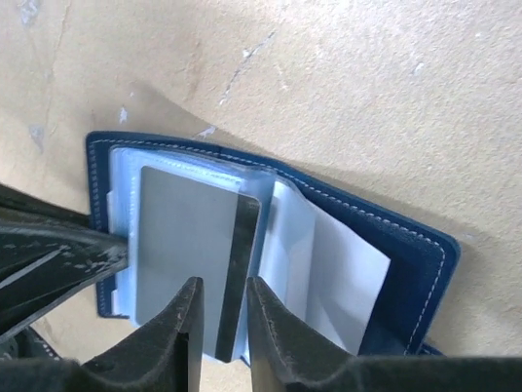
Question: To bring the card holder at (420, 249) to the grey credit card at (196, 218), should the robot move it toward the left or the right side of the image?
Answer: Left

Question: Hey, if I nudge the gripper 5 cm forward, are the fingertips going to end up past the grey credit card at (196, 218)?
Answer: Yep

